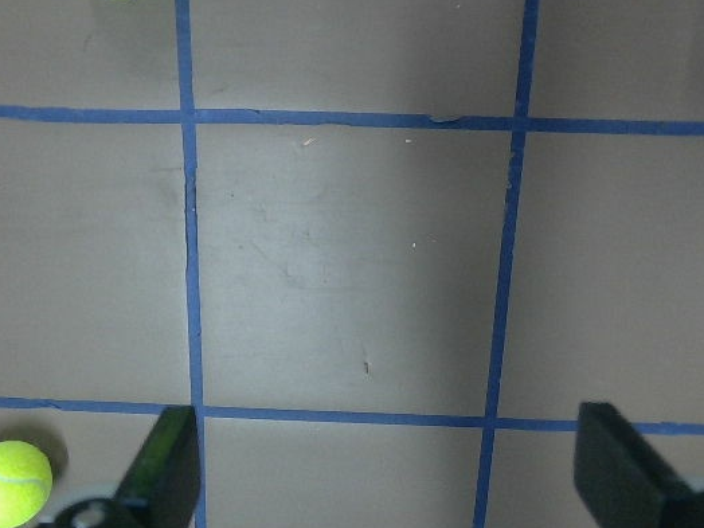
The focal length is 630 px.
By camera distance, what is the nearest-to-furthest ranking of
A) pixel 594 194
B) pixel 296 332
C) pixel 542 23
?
pixel 542 23
pixel 594 194
pixel 296 332

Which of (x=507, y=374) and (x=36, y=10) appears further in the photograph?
(x=507, y=374)

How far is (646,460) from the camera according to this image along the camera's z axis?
115mm

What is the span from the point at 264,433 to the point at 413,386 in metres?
0.130

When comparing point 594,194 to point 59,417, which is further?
point 59,417

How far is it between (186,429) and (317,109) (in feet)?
1.157

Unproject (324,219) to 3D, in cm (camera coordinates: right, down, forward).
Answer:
(-2.1, -3.3, 47.3)

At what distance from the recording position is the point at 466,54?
0.441 meters

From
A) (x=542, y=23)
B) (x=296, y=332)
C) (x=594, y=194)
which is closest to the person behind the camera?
(x=542, y=23)

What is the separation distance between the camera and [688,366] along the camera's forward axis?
50.0cm

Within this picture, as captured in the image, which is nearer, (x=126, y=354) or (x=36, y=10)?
(x=36, y=10)

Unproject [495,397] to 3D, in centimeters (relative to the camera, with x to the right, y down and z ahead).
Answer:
(11.5, 10.7, 51.0)

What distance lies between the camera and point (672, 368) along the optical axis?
50.1cm

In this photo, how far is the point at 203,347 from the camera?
0.501 metres

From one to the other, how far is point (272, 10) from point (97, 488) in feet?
1.355

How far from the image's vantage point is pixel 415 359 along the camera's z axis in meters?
0.502

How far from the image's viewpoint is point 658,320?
49.1 centimetres

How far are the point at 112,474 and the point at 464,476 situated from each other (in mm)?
299

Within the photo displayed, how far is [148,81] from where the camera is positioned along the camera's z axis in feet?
1.468

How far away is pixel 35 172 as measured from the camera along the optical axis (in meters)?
0.466

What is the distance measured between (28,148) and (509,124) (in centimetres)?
35.3

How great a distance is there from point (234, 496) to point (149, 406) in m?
0.107

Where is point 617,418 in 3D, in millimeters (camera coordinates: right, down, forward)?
(55, 32, 132)
